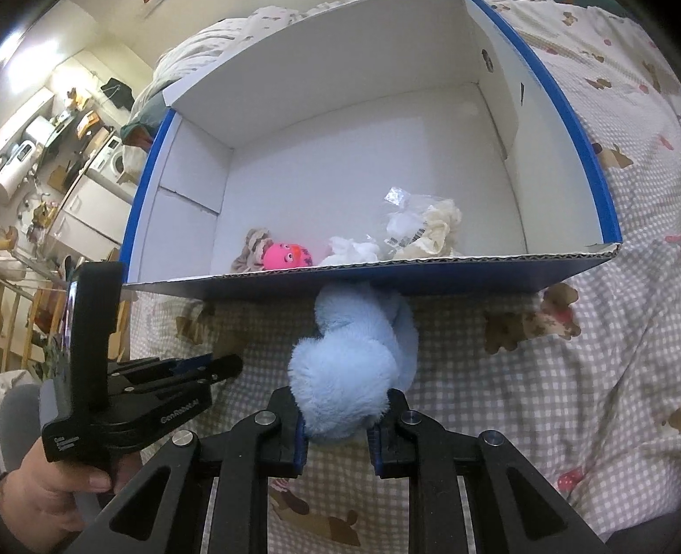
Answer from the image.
light blue plush toy position in the image: (349, 363)
depth of pixel (302, 308) (cm): 22.2
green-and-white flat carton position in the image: can't see any green-and-white flat carton
pink ball toy in view: YES
camera-to-pixel (172, 95) distance (cm): 23.2
